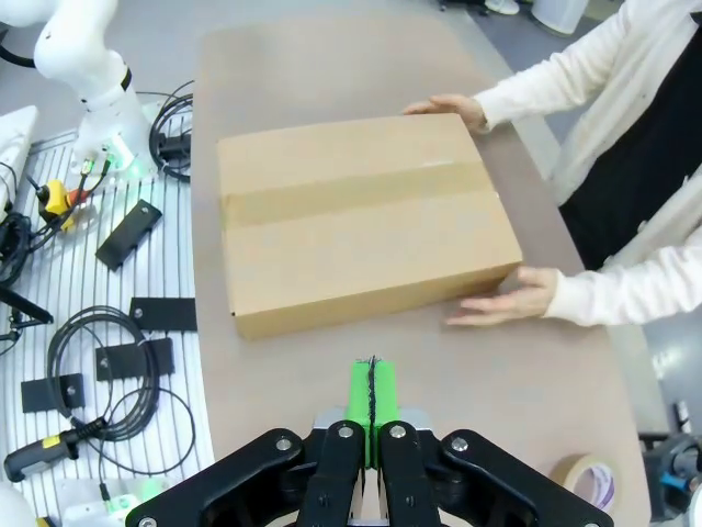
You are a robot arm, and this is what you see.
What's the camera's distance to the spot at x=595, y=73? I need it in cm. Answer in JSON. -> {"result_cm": 53.8}
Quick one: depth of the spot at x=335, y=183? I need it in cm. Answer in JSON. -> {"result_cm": 47.6}
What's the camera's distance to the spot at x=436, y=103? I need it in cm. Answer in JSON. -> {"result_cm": 56.6}
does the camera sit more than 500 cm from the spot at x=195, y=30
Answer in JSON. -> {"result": false}
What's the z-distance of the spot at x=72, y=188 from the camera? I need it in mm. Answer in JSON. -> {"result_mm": 713}
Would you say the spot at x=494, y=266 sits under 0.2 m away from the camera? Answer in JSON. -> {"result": false}
